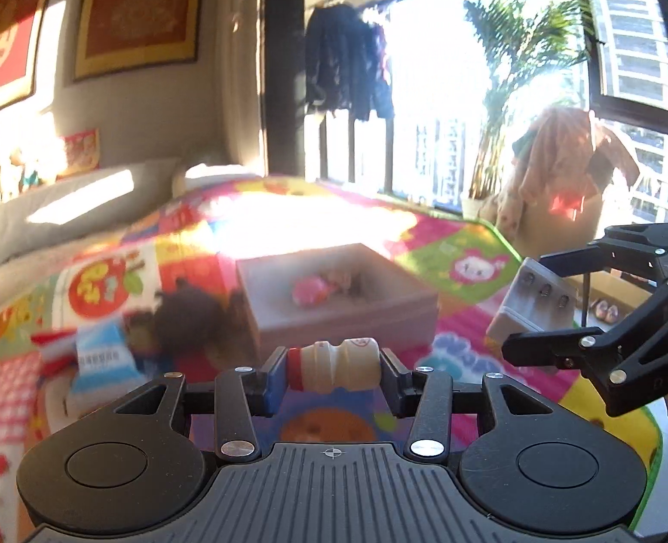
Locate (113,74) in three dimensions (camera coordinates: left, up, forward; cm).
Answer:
(107.9, 97.4, 107.5)

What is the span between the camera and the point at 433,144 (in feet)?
8.19

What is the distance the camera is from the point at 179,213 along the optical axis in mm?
642

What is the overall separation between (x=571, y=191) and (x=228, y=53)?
4.502 ft

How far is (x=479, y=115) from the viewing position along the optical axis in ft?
6.02

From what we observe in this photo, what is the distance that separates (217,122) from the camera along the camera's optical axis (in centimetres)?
139.2

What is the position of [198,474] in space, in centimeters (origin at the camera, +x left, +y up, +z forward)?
(2.6, -3.9, 4.9)

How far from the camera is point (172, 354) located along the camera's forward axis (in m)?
0.33

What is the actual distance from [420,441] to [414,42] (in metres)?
2.89

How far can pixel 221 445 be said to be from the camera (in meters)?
0.06

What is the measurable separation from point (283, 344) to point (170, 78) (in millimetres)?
1595

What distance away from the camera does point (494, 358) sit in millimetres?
323

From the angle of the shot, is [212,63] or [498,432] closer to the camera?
[498,432]

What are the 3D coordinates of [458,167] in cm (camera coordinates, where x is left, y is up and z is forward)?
(-96.7, 81.2, 227.5)

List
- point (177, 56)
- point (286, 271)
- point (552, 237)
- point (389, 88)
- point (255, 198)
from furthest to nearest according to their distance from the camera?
point (389, 88) > point (177, 56) > point (552, 237) > point (255, 198) > point (286, 271)

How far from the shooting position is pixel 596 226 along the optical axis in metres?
0.85

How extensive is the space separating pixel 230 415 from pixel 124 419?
2.8 cm

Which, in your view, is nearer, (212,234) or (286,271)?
(286,271)

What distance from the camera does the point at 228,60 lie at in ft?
3.56

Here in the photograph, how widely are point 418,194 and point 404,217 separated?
2449 millimetres

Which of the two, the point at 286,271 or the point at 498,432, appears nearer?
the point at 498,432

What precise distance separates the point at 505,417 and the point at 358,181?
3.80 meters

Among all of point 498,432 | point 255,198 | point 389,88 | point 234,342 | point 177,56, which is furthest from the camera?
point 389,88
